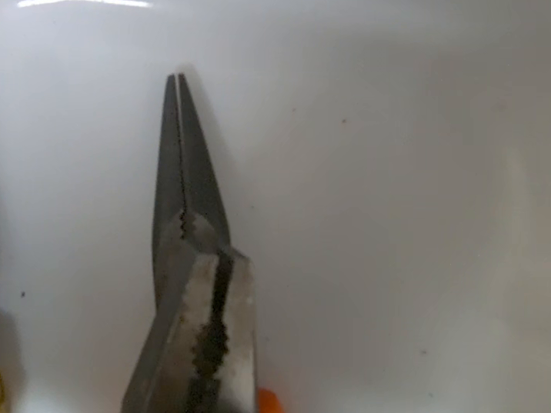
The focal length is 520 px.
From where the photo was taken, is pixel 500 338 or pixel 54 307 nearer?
pixel 54 307

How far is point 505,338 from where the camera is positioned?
0.13 meters

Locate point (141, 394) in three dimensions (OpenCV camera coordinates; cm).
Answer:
(-2.1, 2.7, 7.8)

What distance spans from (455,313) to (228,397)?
7.0 cm

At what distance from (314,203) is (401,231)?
20mm

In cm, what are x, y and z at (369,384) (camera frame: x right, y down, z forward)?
(2.0, 3.9, 12.9)

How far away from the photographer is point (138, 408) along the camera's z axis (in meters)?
0.08

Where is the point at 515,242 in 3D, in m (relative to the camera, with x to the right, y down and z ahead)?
(0.051, 0.008, 0.132)

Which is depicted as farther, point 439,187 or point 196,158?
point 439,187

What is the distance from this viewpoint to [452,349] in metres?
0.13

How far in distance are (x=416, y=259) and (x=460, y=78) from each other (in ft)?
0.12

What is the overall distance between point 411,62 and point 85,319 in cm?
9.1

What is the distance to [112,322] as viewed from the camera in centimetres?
11.6

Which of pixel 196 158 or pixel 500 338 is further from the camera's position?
pixel 500 338

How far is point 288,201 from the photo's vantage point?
0.398 ft

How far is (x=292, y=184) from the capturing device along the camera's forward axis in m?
0.12

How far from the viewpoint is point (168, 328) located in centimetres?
7.8

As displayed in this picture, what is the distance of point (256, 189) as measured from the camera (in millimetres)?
119

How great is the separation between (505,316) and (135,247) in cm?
8.6

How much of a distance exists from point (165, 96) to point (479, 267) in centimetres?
7.9

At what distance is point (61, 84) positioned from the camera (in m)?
0.11
